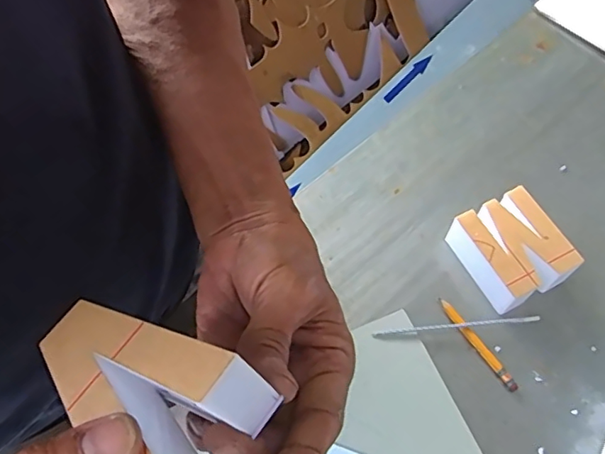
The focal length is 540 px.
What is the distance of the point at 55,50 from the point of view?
0.235 m

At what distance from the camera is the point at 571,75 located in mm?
579

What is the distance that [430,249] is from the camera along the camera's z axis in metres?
0.483

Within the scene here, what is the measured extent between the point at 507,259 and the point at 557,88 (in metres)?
0.244

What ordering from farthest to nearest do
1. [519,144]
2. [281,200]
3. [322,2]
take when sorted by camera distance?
1. [322,2]
2. [519,144]
3. [281,200]

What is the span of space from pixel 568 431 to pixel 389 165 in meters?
0.275

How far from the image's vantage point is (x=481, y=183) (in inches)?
20.29

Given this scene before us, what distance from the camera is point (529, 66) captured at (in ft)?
1.938

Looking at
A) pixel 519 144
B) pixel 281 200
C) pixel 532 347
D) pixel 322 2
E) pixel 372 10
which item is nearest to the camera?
pixel 281 200

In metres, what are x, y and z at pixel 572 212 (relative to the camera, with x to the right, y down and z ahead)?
(0.253, -0.014, 0.498)

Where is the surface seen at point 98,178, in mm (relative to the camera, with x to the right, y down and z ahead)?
(-102, -24, 271)

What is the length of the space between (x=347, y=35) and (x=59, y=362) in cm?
135.6

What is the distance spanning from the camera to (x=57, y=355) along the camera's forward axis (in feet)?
0.694

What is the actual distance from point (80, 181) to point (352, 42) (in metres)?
1.300

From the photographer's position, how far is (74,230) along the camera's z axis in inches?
10.26

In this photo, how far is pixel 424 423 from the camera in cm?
41.3

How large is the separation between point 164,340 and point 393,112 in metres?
1.404

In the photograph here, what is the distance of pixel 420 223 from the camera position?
0.494 meters

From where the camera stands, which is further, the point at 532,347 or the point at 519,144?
the point at 519,144

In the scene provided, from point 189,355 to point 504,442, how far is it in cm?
31.3

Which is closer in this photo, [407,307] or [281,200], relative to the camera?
[281,200]

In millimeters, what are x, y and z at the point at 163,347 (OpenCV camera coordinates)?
(-50, 44, 197)

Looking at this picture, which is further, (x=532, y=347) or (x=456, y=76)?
(x=456, y=76)
